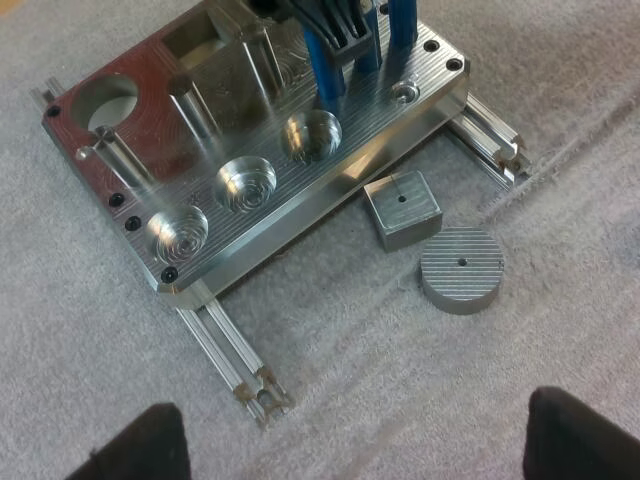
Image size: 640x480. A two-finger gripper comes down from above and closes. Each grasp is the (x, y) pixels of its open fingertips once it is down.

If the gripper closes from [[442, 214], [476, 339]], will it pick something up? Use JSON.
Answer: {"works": false, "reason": "blocked"}

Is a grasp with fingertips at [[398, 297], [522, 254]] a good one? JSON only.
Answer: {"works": true}

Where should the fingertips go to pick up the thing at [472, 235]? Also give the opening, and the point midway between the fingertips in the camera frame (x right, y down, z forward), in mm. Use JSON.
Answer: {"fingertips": [[403, 270], [517, 282]], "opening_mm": 71, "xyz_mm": [81, 16, 389]}

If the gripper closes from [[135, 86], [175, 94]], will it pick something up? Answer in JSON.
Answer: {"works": false, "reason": "misses"}

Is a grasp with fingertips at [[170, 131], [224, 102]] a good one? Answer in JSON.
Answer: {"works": true}

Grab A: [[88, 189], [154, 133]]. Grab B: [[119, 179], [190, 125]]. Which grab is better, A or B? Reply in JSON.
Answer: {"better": "A", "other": "blocked"}

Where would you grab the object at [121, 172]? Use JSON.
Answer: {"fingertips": [[99, 183], [149, 144]]}

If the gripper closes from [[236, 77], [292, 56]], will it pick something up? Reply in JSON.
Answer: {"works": true}

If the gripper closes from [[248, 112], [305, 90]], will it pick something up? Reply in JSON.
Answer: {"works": false, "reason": "misses"}

